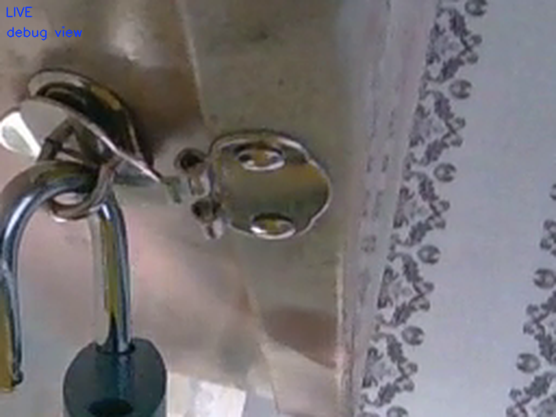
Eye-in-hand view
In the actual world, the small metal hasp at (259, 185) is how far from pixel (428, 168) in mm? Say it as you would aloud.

Five hundred sixty-five millimetres.

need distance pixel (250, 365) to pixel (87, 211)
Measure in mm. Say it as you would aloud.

Eighty-five millimetres.

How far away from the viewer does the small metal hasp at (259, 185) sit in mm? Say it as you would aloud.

Ninety-two millimetres.

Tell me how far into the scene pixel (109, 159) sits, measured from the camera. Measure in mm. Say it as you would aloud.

Ninety-three millimetres.

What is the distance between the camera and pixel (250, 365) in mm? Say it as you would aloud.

One hundred seventy-two millimetres.

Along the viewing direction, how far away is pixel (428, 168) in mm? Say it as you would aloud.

Six hundred forty-six millimetres.

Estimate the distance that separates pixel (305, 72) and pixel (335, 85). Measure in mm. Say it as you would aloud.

Three millimetres.

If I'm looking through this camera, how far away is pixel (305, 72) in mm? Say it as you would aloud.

Seventy-three millimetres.

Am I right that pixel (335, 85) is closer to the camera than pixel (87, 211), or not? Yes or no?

Yes.

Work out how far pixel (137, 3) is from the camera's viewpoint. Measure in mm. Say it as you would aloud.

Seventy-two millimetres.

